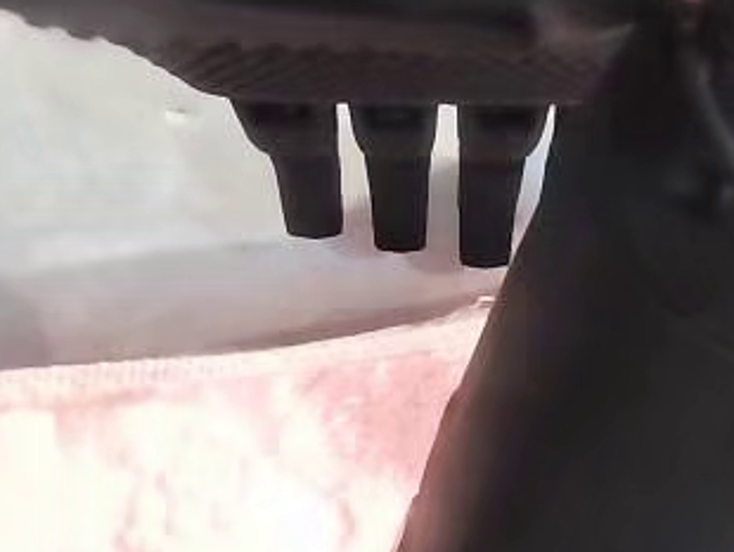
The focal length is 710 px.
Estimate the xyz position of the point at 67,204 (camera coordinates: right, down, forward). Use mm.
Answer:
(-84, -20, 220)

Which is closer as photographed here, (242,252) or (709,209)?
(709,209)

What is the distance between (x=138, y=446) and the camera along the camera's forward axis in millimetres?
171

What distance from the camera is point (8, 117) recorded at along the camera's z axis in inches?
8.37

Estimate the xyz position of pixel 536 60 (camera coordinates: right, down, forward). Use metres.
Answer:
(0.015, -0.019, 0.062)

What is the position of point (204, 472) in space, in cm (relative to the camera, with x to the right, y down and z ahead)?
(-3.7, 4.6, 17.3)

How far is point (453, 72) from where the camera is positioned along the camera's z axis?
2.90 inches

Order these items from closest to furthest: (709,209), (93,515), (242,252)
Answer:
(709,209) < (93,515) < (242,252)

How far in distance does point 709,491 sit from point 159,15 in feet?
0.186

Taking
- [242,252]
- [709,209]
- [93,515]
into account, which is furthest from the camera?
[242,252]

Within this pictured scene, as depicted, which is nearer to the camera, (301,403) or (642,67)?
(642,67)

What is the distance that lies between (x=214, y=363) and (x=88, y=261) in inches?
3.00

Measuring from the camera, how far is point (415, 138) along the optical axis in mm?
158

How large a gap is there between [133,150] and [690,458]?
0.193 metres

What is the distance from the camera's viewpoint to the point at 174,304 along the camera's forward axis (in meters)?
0.226

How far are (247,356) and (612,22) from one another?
0.430ft

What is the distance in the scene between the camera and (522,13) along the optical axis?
52 millimetres

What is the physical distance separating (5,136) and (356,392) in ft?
0.401

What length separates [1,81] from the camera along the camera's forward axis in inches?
8.25

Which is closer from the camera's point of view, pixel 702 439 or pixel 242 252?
pixel 702 439

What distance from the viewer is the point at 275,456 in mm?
172

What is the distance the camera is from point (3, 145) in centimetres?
21.5

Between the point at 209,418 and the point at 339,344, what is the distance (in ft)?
0.110
